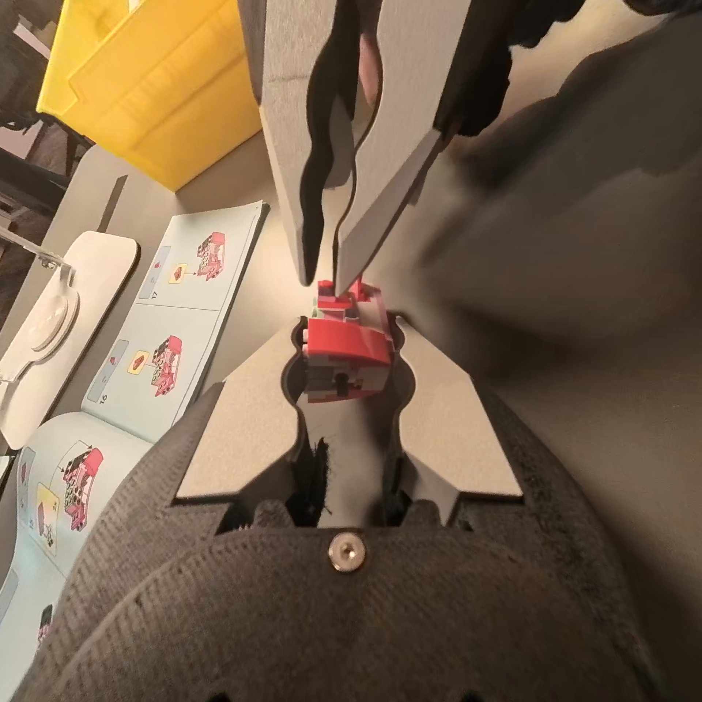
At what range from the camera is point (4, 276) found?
2647 millimetres

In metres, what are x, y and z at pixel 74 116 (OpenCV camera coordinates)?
(-0.211, -0.180, 0.225)

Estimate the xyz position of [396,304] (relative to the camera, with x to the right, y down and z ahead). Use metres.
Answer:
(0.025, -0.026, 0.162)

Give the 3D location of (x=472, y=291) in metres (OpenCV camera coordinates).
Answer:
(0.060, -0.029, 0.147)

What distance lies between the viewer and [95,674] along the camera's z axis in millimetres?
38

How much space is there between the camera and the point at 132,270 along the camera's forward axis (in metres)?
0.294

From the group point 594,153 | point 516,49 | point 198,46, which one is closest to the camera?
point 594,153

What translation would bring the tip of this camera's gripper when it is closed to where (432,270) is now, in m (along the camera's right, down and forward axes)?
(0.044, -0.028, 0.007)

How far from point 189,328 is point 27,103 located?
118.72 inches

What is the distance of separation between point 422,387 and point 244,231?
0.684 feet

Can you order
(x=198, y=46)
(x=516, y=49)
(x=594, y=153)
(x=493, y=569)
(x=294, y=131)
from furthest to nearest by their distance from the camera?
(x=198, y=46) → (x=516, y=49) → (x=594, y=153) → (x=294, y=131) → (x=493, y=569)

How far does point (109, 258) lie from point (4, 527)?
257 mm

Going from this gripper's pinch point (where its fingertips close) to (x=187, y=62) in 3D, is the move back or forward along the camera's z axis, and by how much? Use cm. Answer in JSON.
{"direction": "forward", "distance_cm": 6.4}

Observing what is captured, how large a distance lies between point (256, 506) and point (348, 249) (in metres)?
0.088

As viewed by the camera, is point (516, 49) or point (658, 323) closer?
point (658, 323)

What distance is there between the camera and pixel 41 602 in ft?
0.649

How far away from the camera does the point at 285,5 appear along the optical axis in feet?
0.302

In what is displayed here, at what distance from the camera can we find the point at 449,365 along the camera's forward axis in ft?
0.332

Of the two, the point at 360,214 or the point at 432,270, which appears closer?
the point at 360,214

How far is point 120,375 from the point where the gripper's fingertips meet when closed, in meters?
0.212

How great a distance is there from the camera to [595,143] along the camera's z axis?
0.145 meters

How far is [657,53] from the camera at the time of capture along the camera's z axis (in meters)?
0.146

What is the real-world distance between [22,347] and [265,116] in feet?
1.374

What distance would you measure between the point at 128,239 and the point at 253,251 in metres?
0.185

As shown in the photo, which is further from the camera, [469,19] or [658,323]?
[658,323]

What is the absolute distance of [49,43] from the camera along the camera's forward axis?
5.719ft

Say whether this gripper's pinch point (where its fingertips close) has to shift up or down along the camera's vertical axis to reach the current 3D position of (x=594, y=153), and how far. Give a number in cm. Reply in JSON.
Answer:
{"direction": "up", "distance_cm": 8.1}
